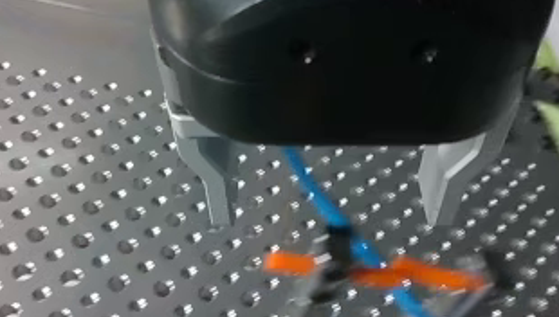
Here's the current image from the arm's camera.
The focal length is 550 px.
Could you check which is nearer to the camera, the blurred orange-tabbed fork clip at (x=430, y=276) or pixel (x=87, y=139)?
The blurred orange-tabbed fork clip at (x=430, y=276)

Depth to pixel (x=98, y=159), please.
29.3 centimeters

Need depth of pixel (x=112, y=303) from the camera.
24.0 centimeters

Say whether pixel (x=556, y=40) sits closer to the lens than pixel (x=228, y=281) does. Return a boolean.
False

Camera distance of pixel (x=100, y=112)?
32.0 centimeters

Can you tell how far pixel (x=262, y=269) is from the camera?
27.0 centimeters

Roughly how far is pixel (x=228, y=281) from the blurred orange-tabbed fork clip at (x=430, y=276) in the actual scene?
18.6 centimeters

